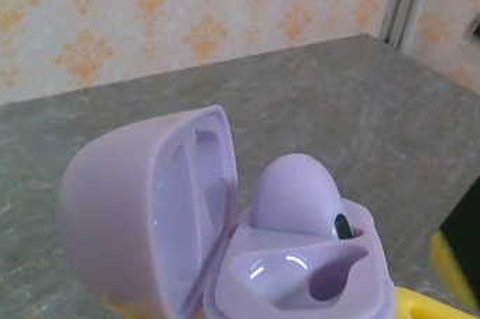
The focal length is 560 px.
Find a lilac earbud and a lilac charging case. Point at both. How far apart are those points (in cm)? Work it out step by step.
Lilac earbud: pixel (295, 196), depth ≈ 7.4 cm
Lilac charging case: pixel (177, 178), depth ≈ 6.6 cm
Difference across the image ≈ 1.5 cm
Depth difference = 7.4 − 6.6 = 0.8 cm
Distance = √(difference across the image² + depth difference²) = √(1.5² + 0.8²) = 1.7 cm
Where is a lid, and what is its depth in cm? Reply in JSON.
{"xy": [148, 195], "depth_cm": 5.5}
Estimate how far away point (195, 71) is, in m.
0.644
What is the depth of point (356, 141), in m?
0.577
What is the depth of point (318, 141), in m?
0.564
